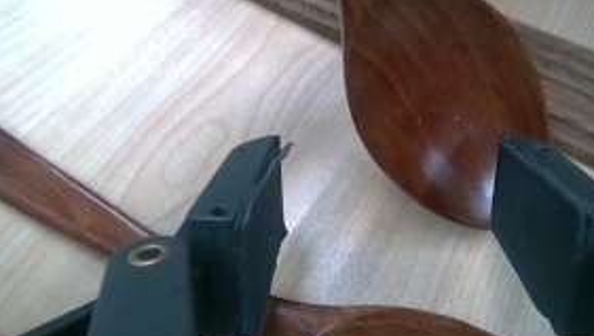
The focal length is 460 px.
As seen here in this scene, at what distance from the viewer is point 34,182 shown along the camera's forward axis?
0.422 ft

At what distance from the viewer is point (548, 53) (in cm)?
14.3

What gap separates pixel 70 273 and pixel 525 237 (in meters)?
0.11

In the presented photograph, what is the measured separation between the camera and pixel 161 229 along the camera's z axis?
0.12 metres

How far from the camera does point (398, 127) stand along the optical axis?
10.7cm

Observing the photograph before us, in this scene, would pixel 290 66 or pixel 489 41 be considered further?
pixel 290 66

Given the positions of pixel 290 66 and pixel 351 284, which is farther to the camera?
pixel 290 66

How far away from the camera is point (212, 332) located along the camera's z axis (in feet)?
0.24

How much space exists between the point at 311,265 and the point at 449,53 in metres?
0.06

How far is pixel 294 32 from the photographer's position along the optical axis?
0.526ft

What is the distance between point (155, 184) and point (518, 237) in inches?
3.75

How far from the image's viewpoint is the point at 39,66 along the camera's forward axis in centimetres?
15.7

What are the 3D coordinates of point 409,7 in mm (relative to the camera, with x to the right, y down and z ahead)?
(21, -31, 84)

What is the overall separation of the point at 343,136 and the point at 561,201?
7.5 centimetres

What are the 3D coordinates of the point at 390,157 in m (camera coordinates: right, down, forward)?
(0.023, -0.003, 0.109)

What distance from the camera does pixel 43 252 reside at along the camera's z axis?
0.408 feet

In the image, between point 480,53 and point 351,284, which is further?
point 351,284

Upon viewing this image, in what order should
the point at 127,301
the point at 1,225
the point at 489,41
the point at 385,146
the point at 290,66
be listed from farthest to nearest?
the point at 290,66
the point at 1,225
the point at 385,146
the point at 489,41
the point at 127,301

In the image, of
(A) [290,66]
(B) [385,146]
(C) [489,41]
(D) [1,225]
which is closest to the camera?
(C) [489,41]

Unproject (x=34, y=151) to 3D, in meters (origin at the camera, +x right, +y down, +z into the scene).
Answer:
(-0.075, -0.005, 0.140)

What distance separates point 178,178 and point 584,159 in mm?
117

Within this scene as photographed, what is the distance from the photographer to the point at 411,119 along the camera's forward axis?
4.18 inches
